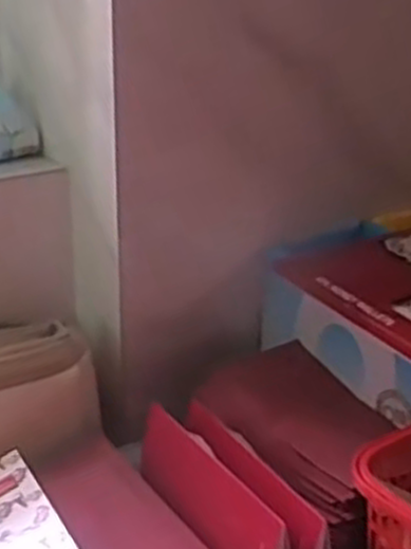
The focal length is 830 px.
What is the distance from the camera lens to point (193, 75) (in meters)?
0.69

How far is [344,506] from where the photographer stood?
56.7 centimetres

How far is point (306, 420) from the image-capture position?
65.0 centimetres

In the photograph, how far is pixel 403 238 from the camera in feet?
2.32

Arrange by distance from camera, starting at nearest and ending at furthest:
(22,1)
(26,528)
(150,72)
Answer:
(26,528) → (150,72) → (22,1)

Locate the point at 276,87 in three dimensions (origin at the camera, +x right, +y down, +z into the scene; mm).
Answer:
(58, -156, 749)

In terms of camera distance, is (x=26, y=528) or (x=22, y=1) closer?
(x=26, y=528)

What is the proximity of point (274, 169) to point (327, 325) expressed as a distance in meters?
0.16

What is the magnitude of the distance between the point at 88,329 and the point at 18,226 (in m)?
0.21

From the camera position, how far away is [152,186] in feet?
2.28

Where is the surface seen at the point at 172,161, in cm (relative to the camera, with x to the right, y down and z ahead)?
(-2.8, -9.0, 69.8)

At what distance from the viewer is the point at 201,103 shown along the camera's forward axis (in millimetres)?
701

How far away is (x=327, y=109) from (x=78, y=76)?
23.6cm

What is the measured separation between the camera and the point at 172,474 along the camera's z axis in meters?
0.62

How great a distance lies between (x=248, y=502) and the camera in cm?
54.1

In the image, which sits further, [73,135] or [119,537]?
[73,135]

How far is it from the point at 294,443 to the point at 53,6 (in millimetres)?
390

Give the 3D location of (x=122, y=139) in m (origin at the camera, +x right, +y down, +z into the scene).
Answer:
(-0.065, -0.102, 0.656)

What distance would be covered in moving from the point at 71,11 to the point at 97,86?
63 millimetres

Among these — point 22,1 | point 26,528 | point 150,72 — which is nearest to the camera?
point 26,528

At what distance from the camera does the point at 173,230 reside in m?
0.72

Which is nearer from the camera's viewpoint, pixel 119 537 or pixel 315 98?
pixel 119 537

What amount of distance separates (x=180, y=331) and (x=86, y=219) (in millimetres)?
128
